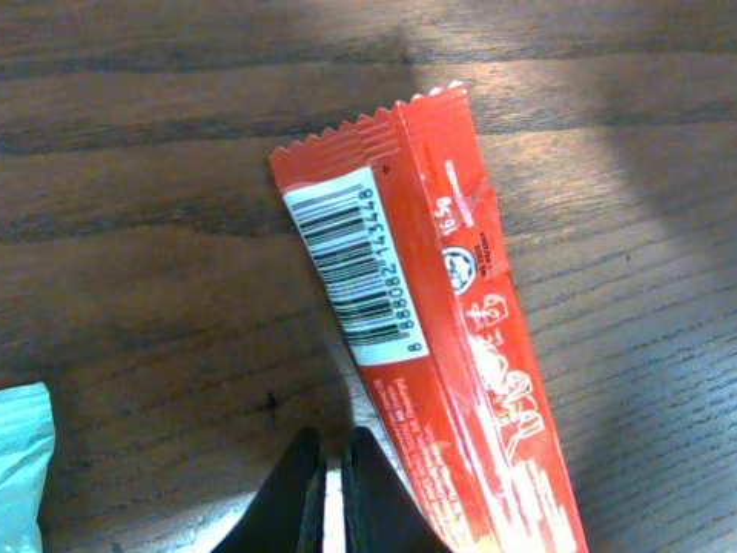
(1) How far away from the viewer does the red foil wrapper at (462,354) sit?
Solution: 0.085 metres.
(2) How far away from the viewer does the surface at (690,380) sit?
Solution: 0.128 metres.
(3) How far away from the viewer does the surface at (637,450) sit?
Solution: 0.125 metres.
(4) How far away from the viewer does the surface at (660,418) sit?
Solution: 0.126 metres.
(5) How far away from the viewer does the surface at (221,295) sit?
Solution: 0.086 metres.
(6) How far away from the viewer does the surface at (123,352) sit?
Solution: 0.082 metres.
